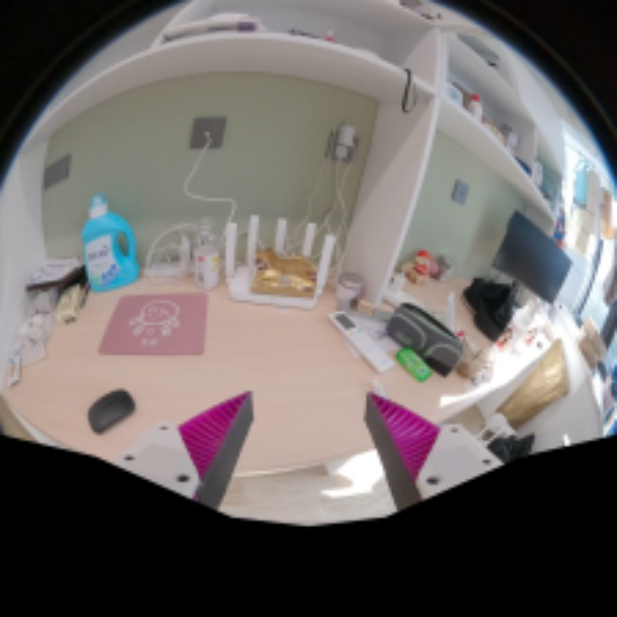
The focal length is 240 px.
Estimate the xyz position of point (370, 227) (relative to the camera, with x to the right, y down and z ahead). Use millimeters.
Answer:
(174, -228, 642)

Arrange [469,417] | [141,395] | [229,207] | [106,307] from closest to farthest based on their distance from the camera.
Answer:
[141,395], [106,307], [229,207], [469,417]

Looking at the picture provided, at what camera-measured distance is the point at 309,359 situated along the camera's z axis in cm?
48.2

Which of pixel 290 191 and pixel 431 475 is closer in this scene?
pixel 431 475

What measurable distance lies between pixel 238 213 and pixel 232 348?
1.283 ft

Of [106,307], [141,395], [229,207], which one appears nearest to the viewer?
[141,395]

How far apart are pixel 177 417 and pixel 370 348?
0.409 meters

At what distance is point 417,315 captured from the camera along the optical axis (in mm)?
521

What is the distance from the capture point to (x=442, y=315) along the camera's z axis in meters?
0.724

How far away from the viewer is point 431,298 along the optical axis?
81.0 centimetres

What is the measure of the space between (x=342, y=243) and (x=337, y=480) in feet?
3.424

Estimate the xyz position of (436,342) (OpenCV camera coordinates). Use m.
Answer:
(0.284, 0.078, 0.480)

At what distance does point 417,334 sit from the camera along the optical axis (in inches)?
19.96

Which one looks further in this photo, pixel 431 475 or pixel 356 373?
pixel 356 373

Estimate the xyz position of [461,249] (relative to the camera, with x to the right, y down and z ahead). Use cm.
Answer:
(73.0, -28.0, 96.3)

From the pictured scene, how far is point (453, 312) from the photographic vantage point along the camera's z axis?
2.016 feet

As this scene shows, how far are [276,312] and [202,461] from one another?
0.512m

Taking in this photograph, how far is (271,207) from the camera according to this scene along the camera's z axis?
649 mm

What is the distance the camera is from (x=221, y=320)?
52.2 centimetres

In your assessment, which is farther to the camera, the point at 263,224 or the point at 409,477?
the point at 263,224

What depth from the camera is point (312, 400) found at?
404mm

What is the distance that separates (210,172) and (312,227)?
323 mm

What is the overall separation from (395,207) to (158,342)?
2.043 feet
